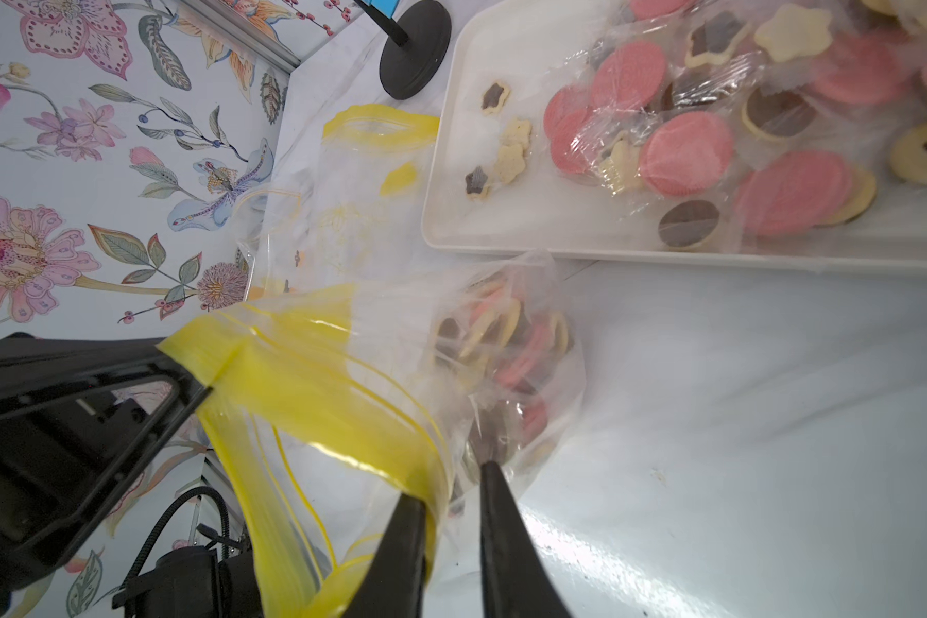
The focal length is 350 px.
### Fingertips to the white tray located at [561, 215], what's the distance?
I estimate 22 centimeters.

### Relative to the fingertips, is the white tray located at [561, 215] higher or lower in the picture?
The white tray located at [561, 215] is higher in the picture.

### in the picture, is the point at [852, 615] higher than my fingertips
No.

